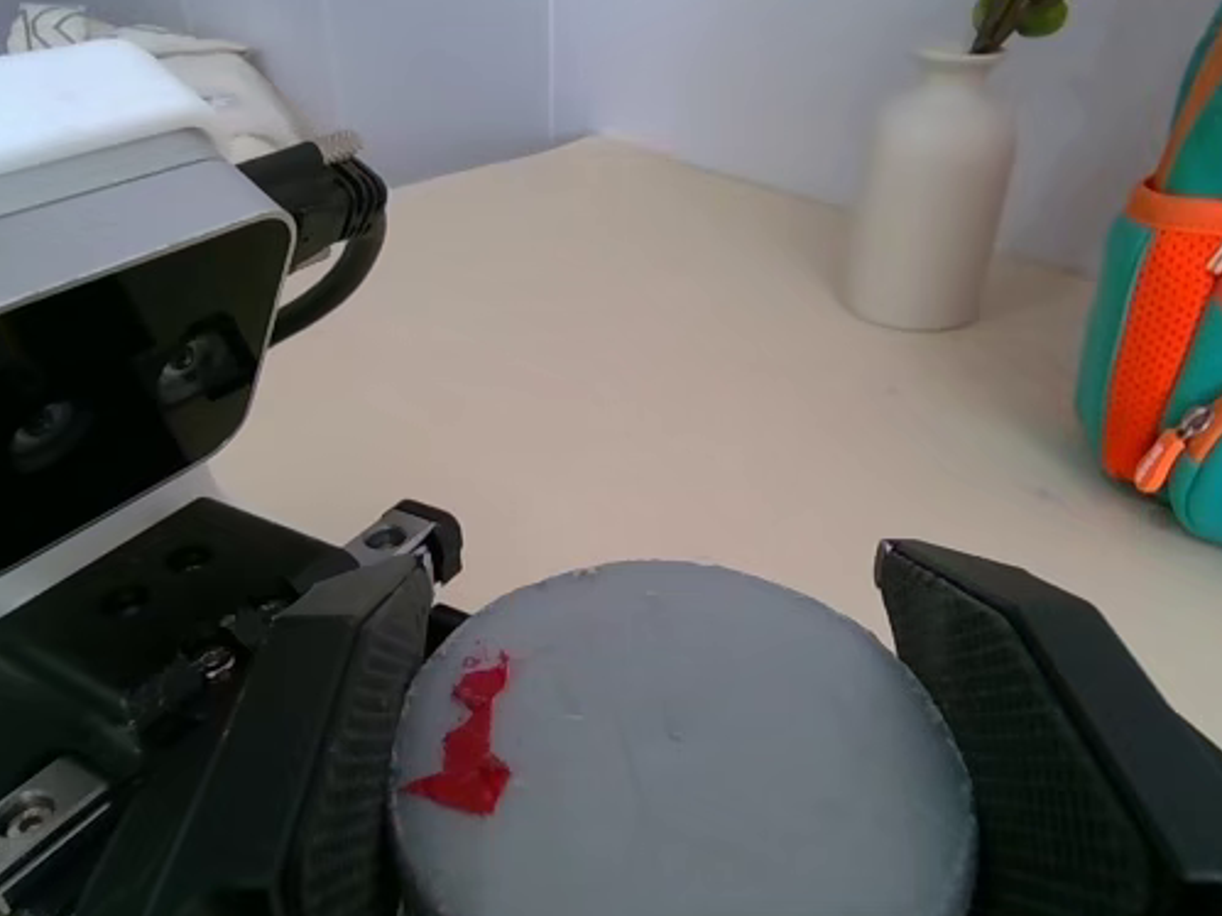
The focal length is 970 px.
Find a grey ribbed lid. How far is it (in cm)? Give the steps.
Position in the image: (704, 897)
Endpoints: (395, 831), (973, 831)
Size in pixels = 973 - 395 = 578 px
True size: about 4.5 cm
Distance = focal length * true size / size in pixels = 970 * 4.5 / 578 = 7.6 cm
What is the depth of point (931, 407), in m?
0.465
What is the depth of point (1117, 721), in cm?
6.5
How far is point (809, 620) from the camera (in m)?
0.092
